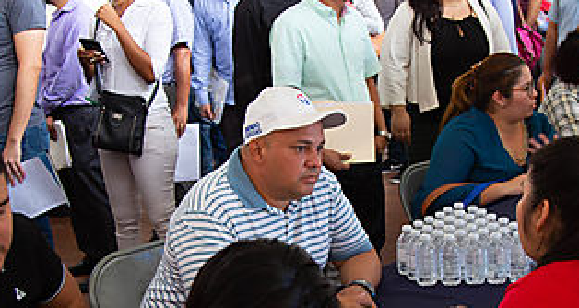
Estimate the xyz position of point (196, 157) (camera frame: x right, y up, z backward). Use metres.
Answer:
(-0.49, -0.02, -4.89)

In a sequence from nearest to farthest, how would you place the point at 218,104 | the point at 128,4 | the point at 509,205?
the point at 509,205 < the point at 128,4 < the point at 218,104

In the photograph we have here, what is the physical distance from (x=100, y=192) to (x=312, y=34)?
5.17ft

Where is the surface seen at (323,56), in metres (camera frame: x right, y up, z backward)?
(0.14, 0.41, -3.84)

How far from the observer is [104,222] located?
188 inches

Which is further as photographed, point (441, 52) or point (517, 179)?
point (441, 52)

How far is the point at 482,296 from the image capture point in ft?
8.09

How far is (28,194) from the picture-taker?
3574 millimetres

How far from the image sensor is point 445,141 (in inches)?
137

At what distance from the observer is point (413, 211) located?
11.9 ft

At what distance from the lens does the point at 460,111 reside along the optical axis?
370 cm

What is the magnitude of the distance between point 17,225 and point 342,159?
1388 millimetres

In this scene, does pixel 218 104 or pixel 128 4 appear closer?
pixel 128 4

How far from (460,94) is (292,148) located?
148 centimetres

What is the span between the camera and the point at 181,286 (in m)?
2.31

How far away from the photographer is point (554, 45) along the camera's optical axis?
6191 millimetres

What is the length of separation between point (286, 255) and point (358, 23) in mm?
2781

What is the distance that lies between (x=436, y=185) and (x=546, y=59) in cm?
301

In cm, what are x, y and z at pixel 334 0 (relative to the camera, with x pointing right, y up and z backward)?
(19, 64, -385)

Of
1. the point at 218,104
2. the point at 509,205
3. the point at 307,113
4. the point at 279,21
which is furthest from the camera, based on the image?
the point at 218,104

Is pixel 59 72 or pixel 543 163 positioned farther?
pixel 59 72

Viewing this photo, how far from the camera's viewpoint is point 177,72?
4790 mm

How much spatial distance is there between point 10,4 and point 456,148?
70.4 inches
